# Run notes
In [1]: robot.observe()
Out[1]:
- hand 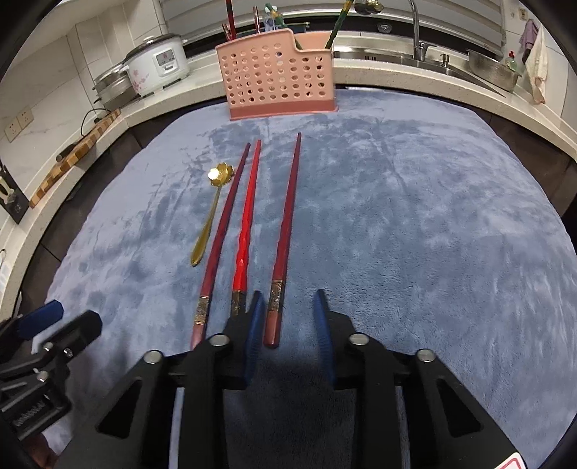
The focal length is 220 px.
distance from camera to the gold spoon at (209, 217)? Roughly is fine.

19 cm

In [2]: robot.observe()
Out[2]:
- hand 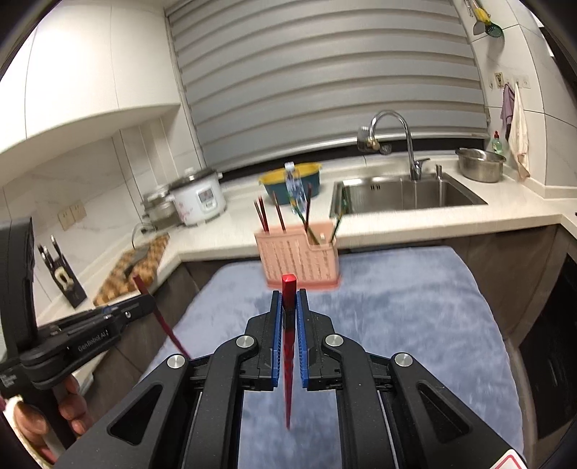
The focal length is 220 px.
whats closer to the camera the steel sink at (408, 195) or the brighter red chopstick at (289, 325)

The brighter red chopstick

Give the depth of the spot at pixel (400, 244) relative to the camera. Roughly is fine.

57 cm

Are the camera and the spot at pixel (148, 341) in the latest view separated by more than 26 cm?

Yes

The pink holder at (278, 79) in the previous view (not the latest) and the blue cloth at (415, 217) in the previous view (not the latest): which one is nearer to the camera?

The blue cloth

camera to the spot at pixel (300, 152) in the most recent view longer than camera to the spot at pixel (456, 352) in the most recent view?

Yes

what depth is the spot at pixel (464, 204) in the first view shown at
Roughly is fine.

15 cm

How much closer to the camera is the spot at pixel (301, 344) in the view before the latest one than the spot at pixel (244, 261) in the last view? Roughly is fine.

61 cm

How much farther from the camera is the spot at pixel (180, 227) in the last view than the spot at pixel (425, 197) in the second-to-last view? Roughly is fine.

90 cm

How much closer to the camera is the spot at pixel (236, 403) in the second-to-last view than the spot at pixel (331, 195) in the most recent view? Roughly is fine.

80 cm

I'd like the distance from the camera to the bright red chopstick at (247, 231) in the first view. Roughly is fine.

17 cm

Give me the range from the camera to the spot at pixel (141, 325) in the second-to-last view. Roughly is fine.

13 cm

